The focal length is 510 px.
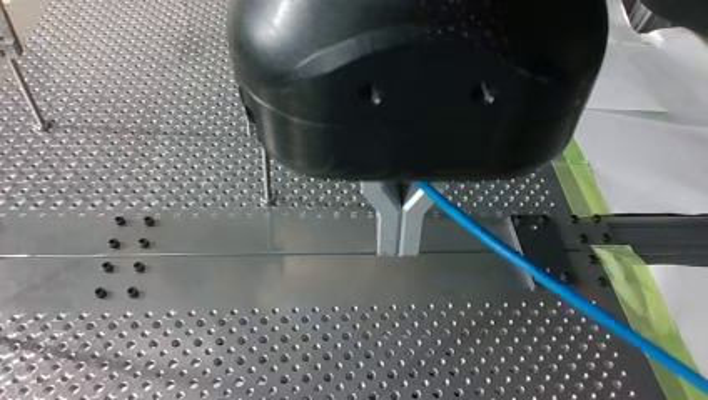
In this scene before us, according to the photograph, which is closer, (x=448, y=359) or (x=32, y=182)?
(x=448, y=359)

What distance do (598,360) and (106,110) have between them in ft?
2.151

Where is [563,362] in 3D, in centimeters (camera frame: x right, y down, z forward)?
(20.2, 14.9, 50.2)

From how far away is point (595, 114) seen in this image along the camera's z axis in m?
0.771

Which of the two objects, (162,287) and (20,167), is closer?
(162,287)

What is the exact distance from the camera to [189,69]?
29.26 inches

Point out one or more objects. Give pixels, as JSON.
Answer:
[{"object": "blue cable", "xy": [543, 279]}]

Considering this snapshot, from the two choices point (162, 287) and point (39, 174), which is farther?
point (39, 174)

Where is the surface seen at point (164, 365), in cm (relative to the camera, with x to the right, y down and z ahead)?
(-17.5, 14.0, 46.1)

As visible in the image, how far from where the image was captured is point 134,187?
59.2 cm

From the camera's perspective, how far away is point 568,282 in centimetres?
56.2

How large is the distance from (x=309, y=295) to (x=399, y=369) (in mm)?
117

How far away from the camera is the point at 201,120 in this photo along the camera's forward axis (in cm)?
67.5

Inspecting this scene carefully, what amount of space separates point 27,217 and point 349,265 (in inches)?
13.86

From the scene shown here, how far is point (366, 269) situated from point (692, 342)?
0.348 m

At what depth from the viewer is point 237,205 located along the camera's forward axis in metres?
0.590

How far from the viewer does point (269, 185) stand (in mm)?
581

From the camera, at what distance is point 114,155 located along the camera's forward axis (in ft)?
2.035
